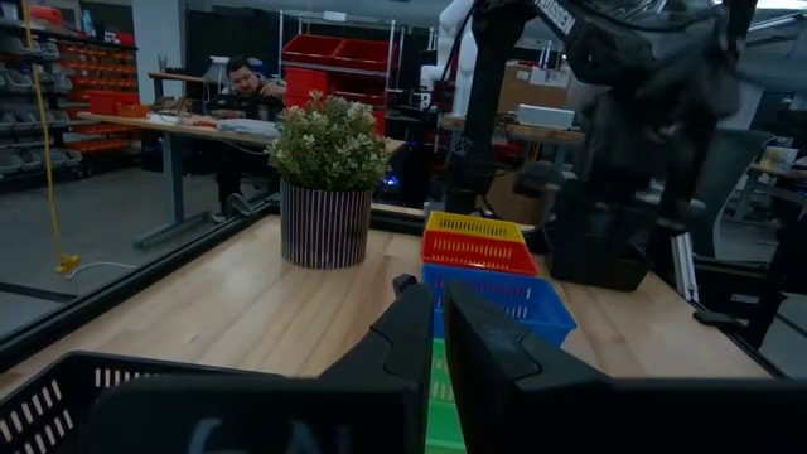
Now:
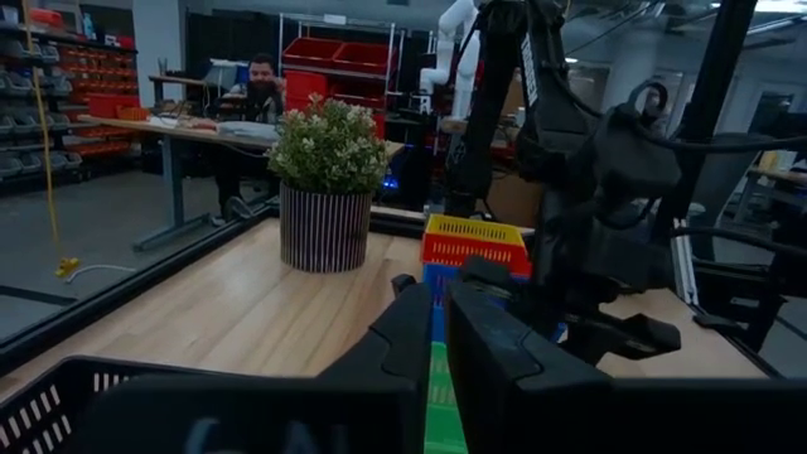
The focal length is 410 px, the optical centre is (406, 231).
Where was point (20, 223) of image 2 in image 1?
[21, 221]
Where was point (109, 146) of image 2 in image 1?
[109, 144]
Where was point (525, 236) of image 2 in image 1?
[525, 233]
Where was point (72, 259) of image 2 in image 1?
[73, 256]
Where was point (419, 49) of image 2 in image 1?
[419, 46]
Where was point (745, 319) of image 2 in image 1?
[746, 316]
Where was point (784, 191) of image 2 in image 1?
[785, 188]
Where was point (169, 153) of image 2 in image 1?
[170, 150]
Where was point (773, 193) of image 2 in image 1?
[774, 191]
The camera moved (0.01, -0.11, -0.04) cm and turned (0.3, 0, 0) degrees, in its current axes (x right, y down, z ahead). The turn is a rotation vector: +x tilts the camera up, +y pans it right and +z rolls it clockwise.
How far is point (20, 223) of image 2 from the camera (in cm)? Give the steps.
Match in image 1: (21, 221)
Lens distortion: small
Corrected for the turn = (21, 221) rotated by (-0.3, 0, 0) degrees = (21, 223)
Shift in x = 21 - 20 = 1 px, too small to triangulate
Estimated depth ≈ 318.7 cm
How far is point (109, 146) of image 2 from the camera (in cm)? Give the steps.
Match in image 1: (109, 144)
Lens distortion: small
Corrected for the turn = (109, 144) rotated by (-0.3, 0, 0) degrees = (109, 146)
Shift in x = 109 - 109 = 0 px, too small to triangulate
Estimated depth ≈ 462.9 cm
